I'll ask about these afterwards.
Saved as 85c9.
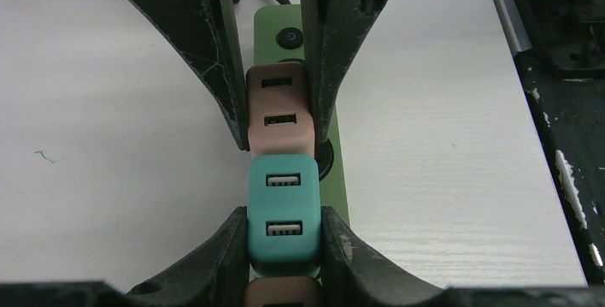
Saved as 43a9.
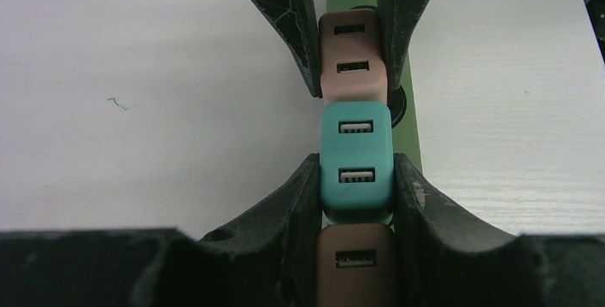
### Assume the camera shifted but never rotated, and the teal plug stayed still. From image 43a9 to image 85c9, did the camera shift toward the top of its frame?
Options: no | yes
yes

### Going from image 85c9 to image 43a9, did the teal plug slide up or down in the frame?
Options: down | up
up

